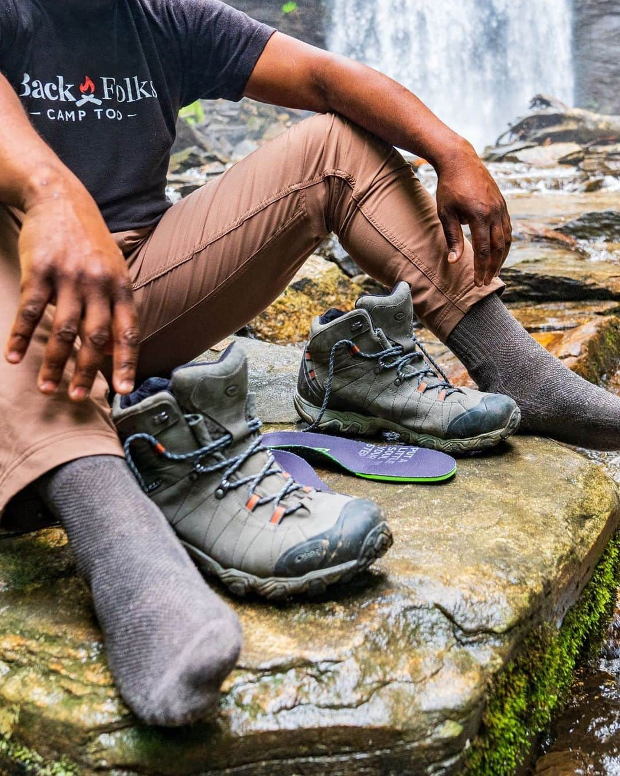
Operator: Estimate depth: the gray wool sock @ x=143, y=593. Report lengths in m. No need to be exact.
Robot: about 0.9 meters
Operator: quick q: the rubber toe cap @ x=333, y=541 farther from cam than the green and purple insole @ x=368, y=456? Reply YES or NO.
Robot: NO
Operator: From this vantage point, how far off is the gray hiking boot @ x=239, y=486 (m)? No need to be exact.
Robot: about 1.0 meters
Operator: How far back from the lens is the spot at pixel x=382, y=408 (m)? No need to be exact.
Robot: about 1.3 meters
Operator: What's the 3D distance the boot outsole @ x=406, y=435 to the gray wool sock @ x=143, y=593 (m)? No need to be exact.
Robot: about 0.5 meters
